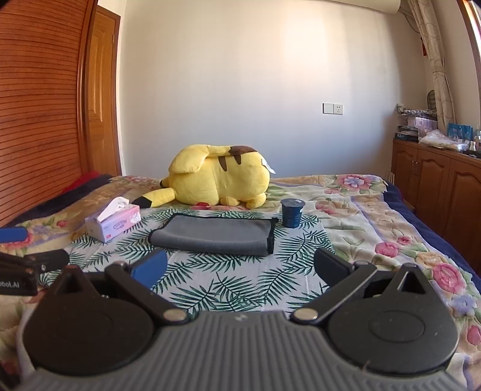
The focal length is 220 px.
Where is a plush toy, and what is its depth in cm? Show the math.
Pixel: (209, 174)
Opposite edges: (203, 144), (203, 202)
Apparent size = 202 − 144 = 58 px
Actual size ≈ 21.8 cm
Depth = focal length × actual size ÷ apparent size = 220 × 21.8 ÷ 58 = 82.7 cm
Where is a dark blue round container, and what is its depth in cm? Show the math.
Pixel: (293, 207)
Opposite edges: (292, 198), (292, 227)
Apparent size = 227 − 198 = 29 px
Actual size ≈ 8.0 cm
Depth = focal length × actual size ÷ apparent size = 220 × 8.0 ÷ 29 = 60.7 cm
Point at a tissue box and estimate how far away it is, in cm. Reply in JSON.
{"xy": [117, 223], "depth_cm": 53.7}
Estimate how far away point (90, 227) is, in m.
0.505
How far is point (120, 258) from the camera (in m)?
0.432
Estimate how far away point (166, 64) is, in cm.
162.0
